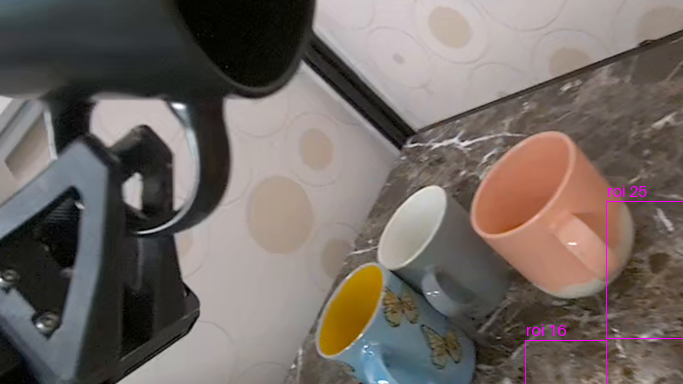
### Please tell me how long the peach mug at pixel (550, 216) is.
12.3 cm.

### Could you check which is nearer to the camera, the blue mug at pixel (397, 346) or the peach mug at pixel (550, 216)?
The peach mug is closer to the camera.

